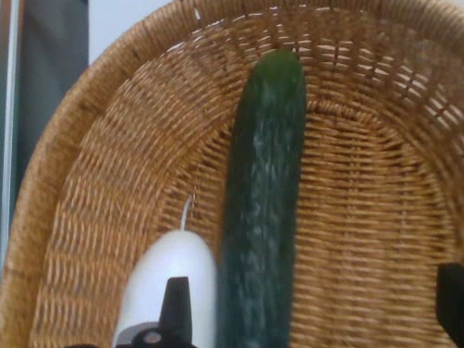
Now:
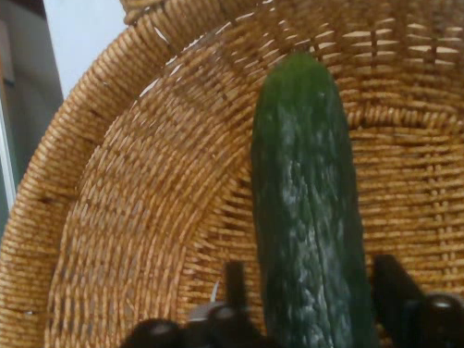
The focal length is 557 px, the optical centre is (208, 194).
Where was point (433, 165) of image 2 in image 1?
[355, 146]
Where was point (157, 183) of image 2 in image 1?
[160, 120]
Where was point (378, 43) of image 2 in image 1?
[338, 56]
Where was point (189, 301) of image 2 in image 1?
[163, 211]
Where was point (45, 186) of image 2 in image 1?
[86, 97]
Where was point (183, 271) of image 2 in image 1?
[163, 189]
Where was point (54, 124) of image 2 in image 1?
[106, 53]
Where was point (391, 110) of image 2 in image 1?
[337, 105]
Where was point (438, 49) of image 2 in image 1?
[376, 70]
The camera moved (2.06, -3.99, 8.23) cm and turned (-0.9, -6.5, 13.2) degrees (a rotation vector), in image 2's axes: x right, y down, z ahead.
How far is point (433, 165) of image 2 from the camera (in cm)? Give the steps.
In image 1: (355, 146)
Lens distortion: small
Without the rotation = (355, 146) rotated by (0.9, 6.5, -13.2) degrees = (408, 94)
Disparity in y = 94 - 165 = -71 px
Pixels from centre = 94 - 194 = -100 px
Depth = (focal length · move down - pixels from centre · move ahead) / disparity = (557 · (-3.99) - (-100) · 8.23) / (-71) = (-2222.43 - (-823)) / (-71) = -1399.43 / (-71) = 19.7 cm
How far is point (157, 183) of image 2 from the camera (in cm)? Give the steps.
In image 1: (160, 120)
Lens distortion: small
Without the rotation = (160, 120) rotated by (0.9, 6.5, -13.2) degrees = (206, 117)
Disparity in y = 117 - 183 = -66 px
Pixels from centre = 117 - 194 = -77 px
Depth = (focal length · move down - pixels from centre · move ahead) / disparity = (557 · (-3.99) - (-77) · 8.23) / (-66) = (-2222.43 - (-633.71)) / (-66) = -1588.72 / (-66) = 24.1 cm
